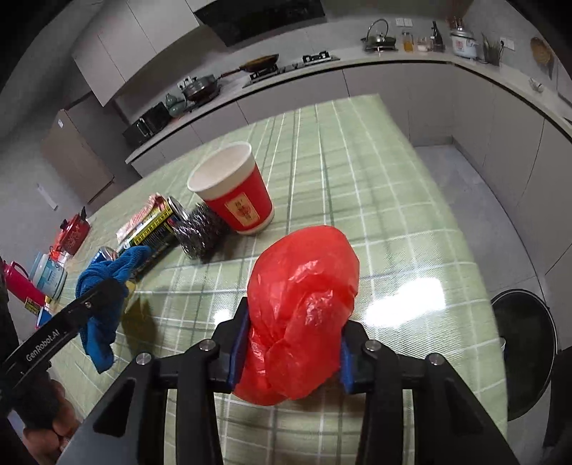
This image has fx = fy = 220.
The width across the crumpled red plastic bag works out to 0.05 meters.
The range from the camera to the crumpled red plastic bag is 0.09 meters.
